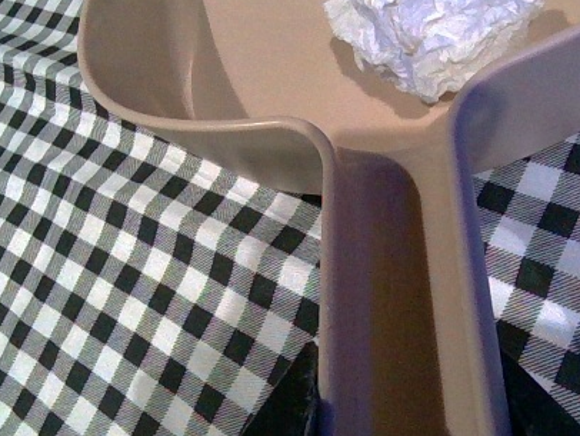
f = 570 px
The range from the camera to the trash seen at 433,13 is 174 mm.
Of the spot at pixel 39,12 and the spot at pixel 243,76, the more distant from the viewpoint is the spot at pixel 39,12.
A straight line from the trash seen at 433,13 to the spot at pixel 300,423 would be 140 mm long.
